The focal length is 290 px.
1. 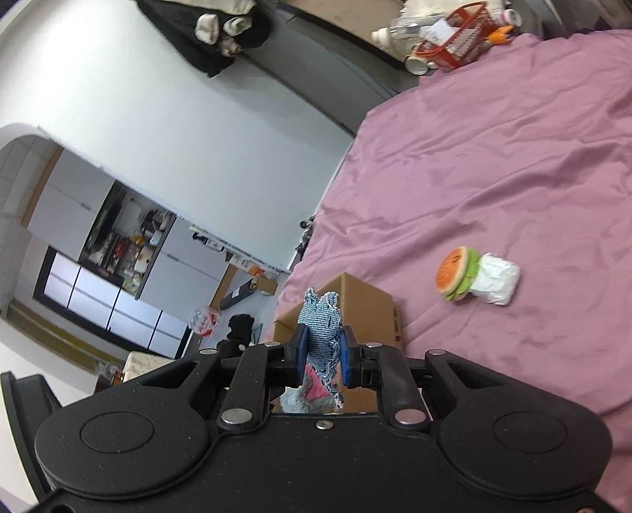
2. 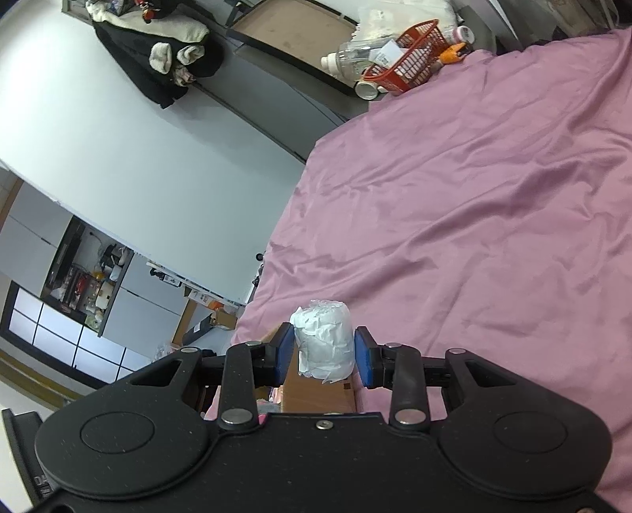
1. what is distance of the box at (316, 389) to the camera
252mm
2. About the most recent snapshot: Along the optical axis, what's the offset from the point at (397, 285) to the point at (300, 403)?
-76mm
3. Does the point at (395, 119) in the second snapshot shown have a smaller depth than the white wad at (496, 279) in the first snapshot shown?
no
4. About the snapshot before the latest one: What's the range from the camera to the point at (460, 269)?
247mm
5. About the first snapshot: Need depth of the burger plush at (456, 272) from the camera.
248mm
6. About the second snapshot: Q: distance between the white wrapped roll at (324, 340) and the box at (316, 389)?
148mm
